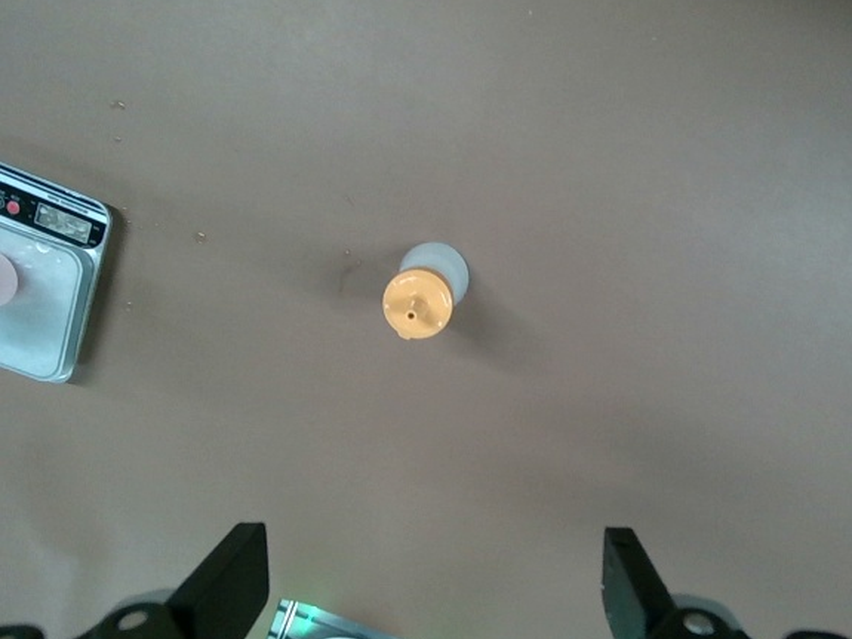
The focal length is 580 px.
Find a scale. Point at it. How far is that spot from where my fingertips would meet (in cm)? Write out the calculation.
Where the fingertips would meet: at (440, 539), depth: about 16.4 cm
Scale: at (54, 230), depth: about 57.0 cm
Ahead = object depth - fingertip depth = 57.0 - 16.4 = 40.6 cm
Right of the fingertips: about -41.5 cm
Down from the fingertips: about -16.0 cm
Straight-line distance = sqrt(ahead^2 + right^2 + down^2) = sqrt(40.6^2 + (-41.5)^2 + (-16.0)^2) = 60.2 cm
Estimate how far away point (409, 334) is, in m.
0.445
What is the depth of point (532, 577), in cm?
65.7
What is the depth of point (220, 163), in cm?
57.2
